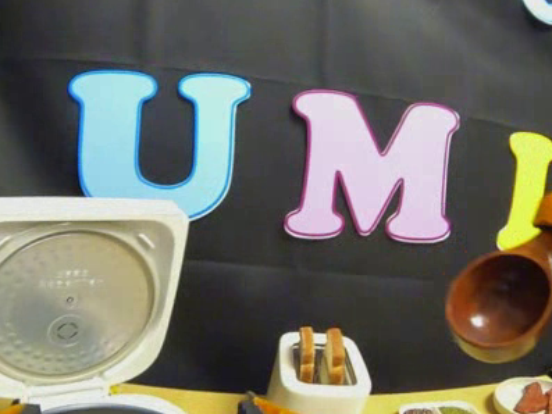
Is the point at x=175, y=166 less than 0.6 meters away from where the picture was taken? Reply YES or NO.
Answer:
NO
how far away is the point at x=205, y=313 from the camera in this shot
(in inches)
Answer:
Close to 31.4 inches.
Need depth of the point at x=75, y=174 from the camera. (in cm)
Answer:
About 73.4 centimeters.
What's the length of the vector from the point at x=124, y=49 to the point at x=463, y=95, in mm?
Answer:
Roughly 697 millimeters.
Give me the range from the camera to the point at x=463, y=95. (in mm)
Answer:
Maybe 870 millimeters.
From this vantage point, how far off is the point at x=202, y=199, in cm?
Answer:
It's about 78.1 centimeters away.
